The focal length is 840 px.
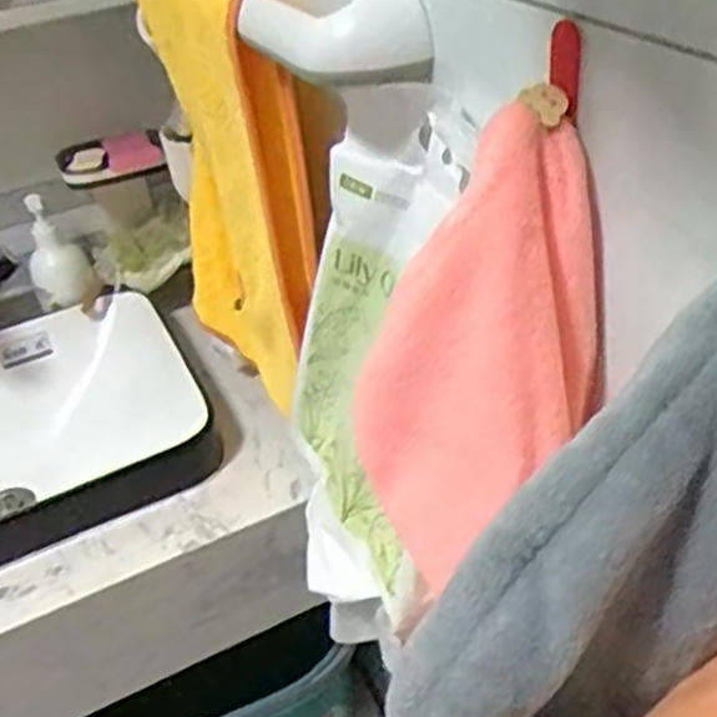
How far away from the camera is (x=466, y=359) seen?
370mm

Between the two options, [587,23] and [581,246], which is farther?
[581,246]

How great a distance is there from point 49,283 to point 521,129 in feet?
2.40

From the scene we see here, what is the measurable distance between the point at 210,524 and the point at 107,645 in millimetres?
137

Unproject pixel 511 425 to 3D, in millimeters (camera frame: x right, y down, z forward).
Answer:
(69, 30, 375)

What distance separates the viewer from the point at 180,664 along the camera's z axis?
79.6 cm

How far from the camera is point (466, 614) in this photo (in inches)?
11.14

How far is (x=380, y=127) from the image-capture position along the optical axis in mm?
463

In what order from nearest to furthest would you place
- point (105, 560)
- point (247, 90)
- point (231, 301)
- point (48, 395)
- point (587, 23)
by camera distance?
point (587, 23)
point (247, 90)
point (105, 560)
point (231, 301)
point (48, 395)

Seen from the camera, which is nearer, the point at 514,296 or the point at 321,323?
the point at 514,296

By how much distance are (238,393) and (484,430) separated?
526 millimetres

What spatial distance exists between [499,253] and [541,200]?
2.7 centimetres

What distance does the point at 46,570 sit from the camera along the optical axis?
0.72m

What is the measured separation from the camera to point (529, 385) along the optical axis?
0.36m

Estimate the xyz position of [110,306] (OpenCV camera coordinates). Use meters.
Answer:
(-0.277, -0.058, 0.943)

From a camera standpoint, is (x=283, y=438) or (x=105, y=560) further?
(x=283, y=438)

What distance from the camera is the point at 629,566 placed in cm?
27.1

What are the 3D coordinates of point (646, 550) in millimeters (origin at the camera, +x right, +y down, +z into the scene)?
(95, 63, 273)

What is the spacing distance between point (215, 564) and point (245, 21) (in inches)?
18.54

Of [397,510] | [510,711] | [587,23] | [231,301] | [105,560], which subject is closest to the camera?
[510,711]

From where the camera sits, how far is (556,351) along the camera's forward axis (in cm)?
36.0

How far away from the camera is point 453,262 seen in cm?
35.2

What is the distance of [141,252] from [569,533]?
0.76 m
